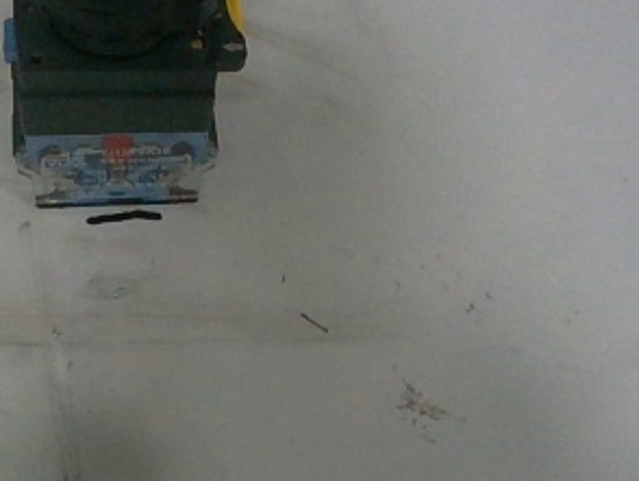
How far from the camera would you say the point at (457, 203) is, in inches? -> About 7.4 in
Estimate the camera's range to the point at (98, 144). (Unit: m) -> About 0.150 m
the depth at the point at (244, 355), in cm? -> About 16.1 cm
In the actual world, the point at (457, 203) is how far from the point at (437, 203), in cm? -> About 0.4 cm
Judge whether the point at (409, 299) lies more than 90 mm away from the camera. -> Yes
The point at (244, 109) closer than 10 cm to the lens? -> No
